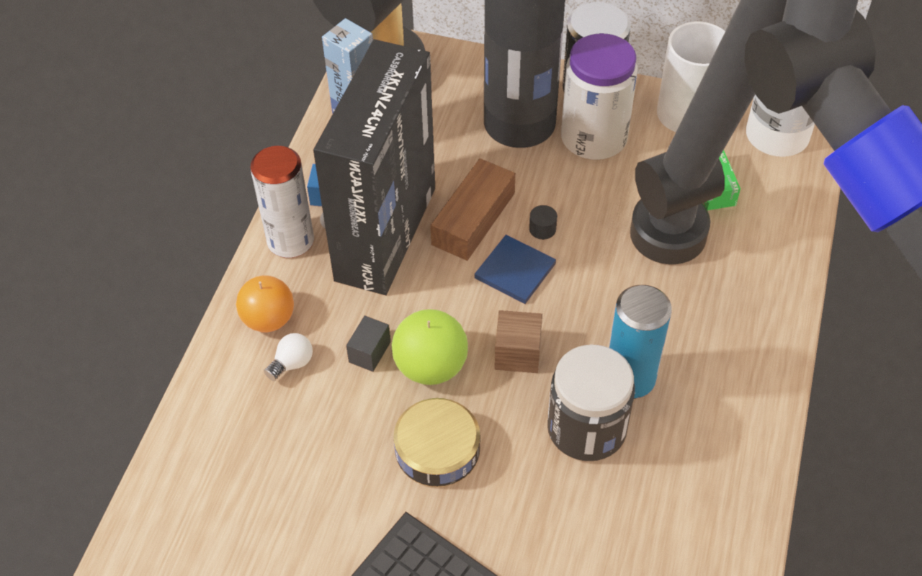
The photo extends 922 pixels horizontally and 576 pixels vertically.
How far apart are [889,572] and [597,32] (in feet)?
3.819

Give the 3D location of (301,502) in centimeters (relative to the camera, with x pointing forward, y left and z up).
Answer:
(120.2, 15.5, -21.0)

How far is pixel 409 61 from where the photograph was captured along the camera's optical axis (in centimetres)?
125.3

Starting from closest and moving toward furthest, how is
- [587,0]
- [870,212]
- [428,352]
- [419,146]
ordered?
[870,212] → [428,352] → [419,146] → [587,0]

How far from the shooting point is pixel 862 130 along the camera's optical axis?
90.5cm

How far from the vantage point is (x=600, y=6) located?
4.778 ft

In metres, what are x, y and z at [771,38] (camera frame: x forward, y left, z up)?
(0.907, -0.229, 0.184)

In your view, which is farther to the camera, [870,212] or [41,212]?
[41,212]

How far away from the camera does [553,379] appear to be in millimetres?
1186

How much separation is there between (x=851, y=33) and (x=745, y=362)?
46.6 cm

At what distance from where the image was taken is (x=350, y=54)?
4.336 ft

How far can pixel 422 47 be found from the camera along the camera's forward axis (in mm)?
1528

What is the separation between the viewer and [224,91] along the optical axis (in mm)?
2769

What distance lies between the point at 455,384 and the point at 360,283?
16.1 cm

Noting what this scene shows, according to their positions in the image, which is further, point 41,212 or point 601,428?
point 41,212

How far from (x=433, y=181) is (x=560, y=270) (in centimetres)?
18.3

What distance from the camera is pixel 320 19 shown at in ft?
9.538
